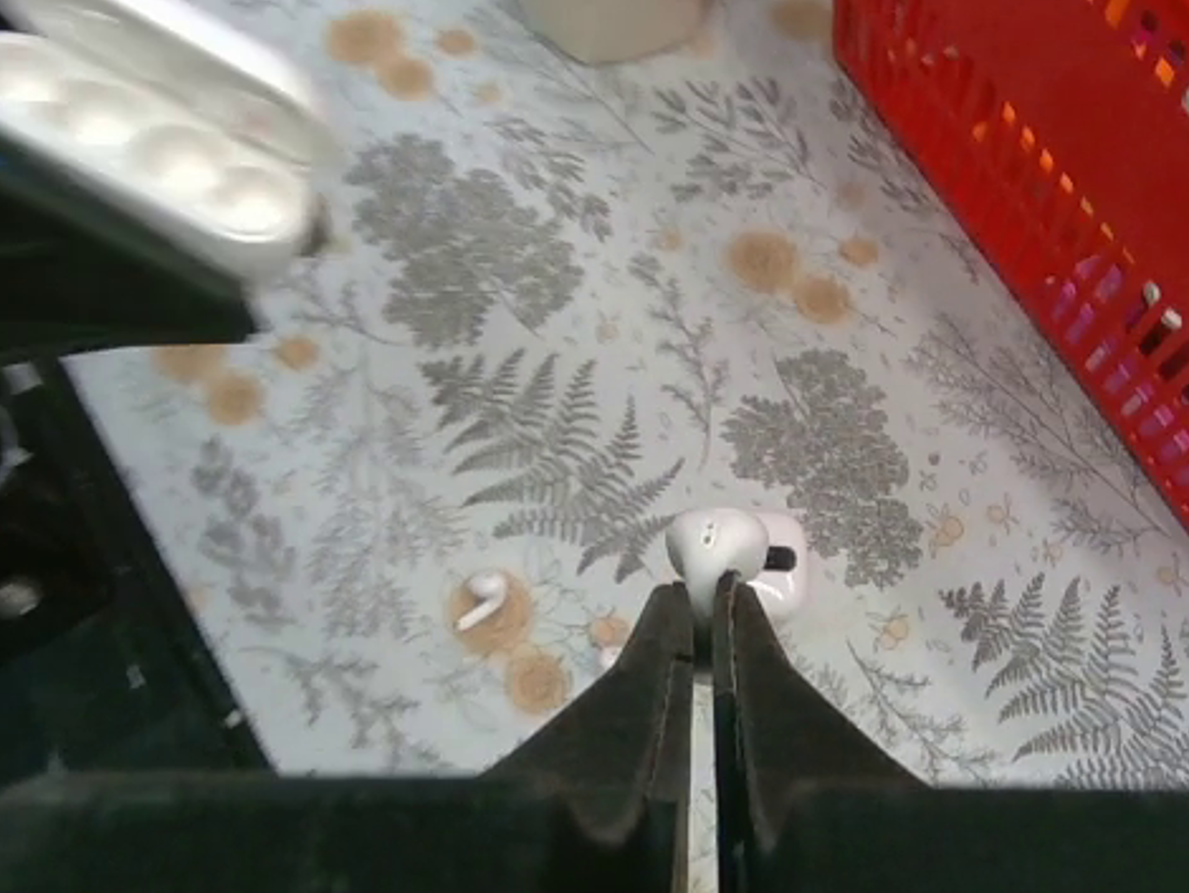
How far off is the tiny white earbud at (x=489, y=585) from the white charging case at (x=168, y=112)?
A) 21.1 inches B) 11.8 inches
B
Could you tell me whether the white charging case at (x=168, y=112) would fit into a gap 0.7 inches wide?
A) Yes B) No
B
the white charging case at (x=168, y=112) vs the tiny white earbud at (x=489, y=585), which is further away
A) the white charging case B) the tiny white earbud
B
